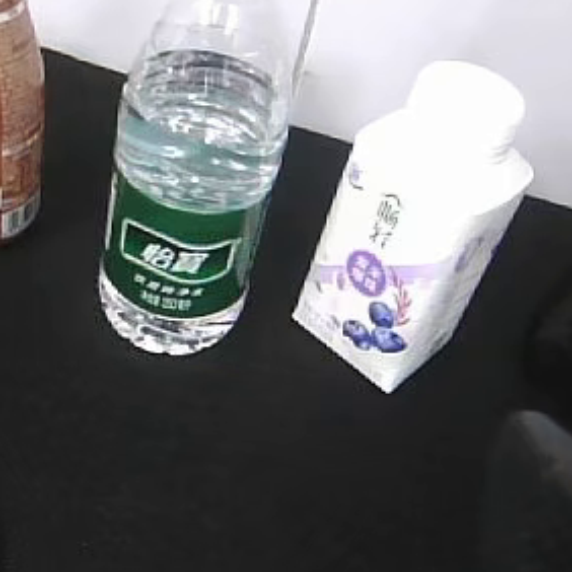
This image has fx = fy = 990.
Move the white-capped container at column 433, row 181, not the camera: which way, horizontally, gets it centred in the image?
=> Left.
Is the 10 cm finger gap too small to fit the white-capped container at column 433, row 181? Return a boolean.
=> False
